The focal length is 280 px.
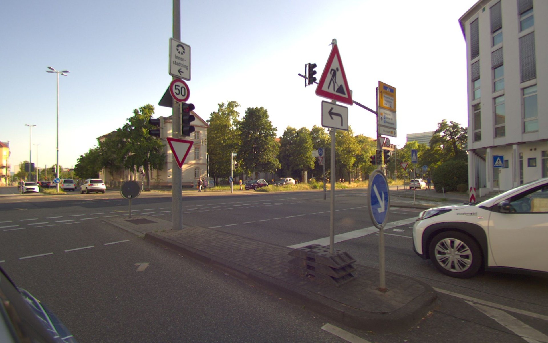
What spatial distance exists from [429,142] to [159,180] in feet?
164

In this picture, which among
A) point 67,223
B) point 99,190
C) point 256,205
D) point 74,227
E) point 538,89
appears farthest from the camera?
point 99,190

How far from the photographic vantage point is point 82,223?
366 inches

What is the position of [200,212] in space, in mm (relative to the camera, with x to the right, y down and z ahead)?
(-3080, 1804, 12703)

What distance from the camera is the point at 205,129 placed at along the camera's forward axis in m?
61.0

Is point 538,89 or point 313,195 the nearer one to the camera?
point 538,89

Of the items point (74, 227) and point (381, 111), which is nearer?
point (74, 227)

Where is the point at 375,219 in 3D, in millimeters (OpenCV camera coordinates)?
(3839, 1753, 10382)

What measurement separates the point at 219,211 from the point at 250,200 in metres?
7.68

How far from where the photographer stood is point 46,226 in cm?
878

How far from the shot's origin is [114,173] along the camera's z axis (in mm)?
70601

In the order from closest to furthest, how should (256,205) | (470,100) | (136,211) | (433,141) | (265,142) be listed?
(136,211), (256,205), (470,100), (433,141), (265,142)

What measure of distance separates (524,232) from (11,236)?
34.2 ft

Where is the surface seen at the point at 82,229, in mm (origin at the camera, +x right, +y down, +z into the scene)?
(-5427, 1653, 8272)

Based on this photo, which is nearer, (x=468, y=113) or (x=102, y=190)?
(x=468, y=113)

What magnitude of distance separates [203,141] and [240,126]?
8462 mm

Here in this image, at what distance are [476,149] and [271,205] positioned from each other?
2037cm

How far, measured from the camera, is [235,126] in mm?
65995

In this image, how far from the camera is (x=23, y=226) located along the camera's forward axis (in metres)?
8.81

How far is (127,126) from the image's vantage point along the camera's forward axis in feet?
178

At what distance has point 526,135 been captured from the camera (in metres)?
20.2

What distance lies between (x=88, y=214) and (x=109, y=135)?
7326 centimetres

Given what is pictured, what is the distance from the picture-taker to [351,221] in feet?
32.7
